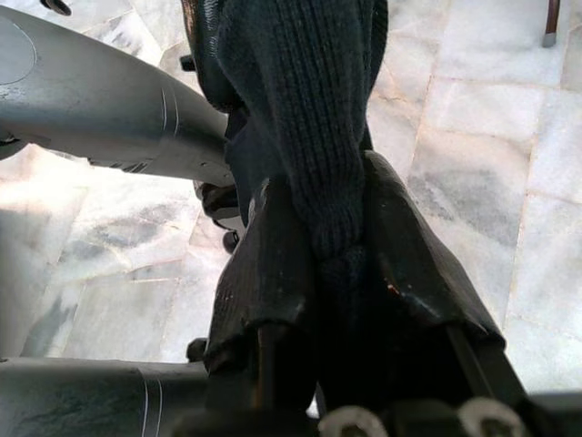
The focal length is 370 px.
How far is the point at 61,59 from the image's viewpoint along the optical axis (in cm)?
23.8

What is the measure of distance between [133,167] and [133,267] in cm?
61.1

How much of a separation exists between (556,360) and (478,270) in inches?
8.02

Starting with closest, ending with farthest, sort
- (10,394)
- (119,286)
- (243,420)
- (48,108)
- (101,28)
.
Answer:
1. (243,420)
2. (10,394)
3. (48,108)
4. (119,286)
5. (101,28)

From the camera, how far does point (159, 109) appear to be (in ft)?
0.972

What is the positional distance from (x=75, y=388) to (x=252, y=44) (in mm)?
237

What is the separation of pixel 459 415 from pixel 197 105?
32.6 cm

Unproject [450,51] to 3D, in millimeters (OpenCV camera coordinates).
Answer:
(395, -408, 915)

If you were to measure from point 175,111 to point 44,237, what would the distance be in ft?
2.698

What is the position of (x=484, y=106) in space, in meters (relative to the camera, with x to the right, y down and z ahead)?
(0.450, -0.254, 0.859)

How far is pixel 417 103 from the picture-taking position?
0.891 metres

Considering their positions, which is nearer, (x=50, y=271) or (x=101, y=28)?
(x=50, y=271)

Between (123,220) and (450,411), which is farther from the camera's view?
(123,220)

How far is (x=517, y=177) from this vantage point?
799mm

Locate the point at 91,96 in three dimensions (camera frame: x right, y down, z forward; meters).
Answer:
(-0.139, -0.081, 0.250)

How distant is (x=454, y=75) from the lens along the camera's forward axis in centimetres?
89.5

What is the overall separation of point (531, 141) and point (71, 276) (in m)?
1.116

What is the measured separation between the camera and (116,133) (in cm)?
27.4

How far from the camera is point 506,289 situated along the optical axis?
0.736 meters

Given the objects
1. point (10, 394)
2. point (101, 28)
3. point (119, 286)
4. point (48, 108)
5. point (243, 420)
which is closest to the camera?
point (243, 420)

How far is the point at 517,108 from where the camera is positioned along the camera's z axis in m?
0.844

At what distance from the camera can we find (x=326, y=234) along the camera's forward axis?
0.209 ft

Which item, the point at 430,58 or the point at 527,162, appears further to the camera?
the point at 430,58
